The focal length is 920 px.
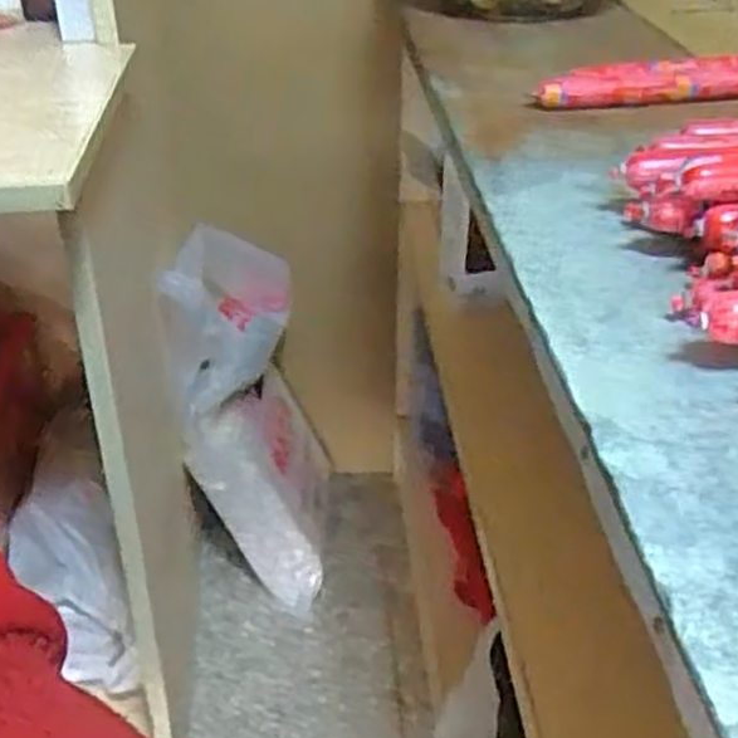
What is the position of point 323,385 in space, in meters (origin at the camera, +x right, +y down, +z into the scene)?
(-0.069, 0.023, 1.379)

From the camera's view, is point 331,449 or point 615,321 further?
point 331,449

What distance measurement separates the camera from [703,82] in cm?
61.5

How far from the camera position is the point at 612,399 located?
0.35 m

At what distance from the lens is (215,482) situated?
3.799 feet

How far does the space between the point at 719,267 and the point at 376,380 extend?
3.071 ft

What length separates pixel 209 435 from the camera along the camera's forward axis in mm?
1115

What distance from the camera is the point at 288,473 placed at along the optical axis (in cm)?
124.1

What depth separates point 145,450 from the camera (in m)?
1.08

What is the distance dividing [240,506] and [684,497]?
36.50 inches

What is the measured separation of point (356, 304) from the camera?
1.23 metres

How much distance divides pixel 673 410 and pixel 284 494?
35.77 inches

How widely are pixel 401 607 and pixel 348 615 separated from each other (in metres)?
0.07

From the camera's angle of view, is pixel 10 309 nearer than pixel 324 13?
No

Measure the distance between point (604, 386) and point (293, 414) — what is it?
0.98 m

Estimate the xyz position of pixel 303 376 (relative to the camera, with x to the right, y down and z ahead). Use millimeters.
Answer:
(-99, 10, 1379)

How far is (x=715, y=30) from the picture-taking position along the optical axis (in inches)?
32.50

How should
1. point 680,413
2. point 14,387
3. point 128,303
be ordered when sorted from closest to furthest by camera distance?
point 680,413, point 128,303, point 14,387

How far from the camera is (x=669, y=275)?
0.42 metres

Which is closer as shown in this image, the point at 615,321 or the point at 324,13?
the point at 615,321

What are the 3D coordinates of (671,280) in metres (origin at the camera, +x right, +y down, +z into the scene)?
(0.132, -0.039, 0.414)

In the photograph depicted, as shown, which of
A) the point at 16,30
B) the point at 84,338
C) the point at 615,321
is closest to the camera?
the point at 615,321

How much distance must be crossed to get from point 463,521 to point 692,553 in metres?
0.88
